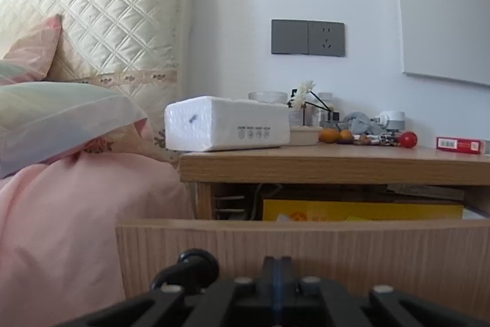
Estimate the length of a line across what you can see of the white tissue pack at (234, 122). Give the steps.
Actual span ≈ 15.6 cm
Edges: (164, 125), (289, 120)
Span in the image = √((289 − 164)² + (125 − 120)²) = 125 px
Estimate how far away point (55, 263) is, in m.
0.193
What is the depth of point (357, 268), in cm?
16.2
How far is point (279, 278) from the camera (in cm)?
11.9
